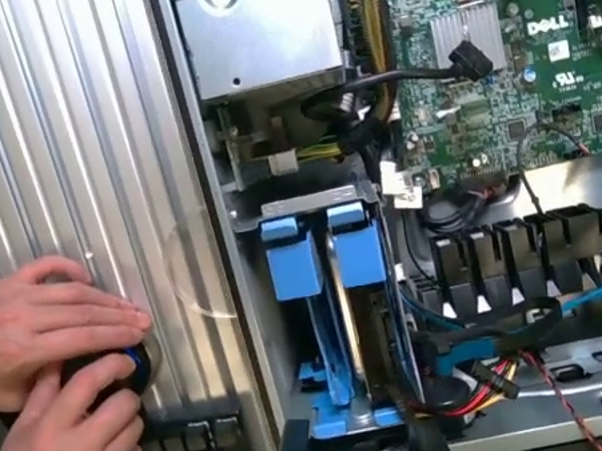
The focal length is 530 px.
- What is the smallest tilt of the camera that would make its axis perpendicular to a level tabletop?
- 12 degrees.
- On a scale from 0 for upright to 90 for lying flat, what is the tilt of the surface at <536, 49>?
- 88 degrees.
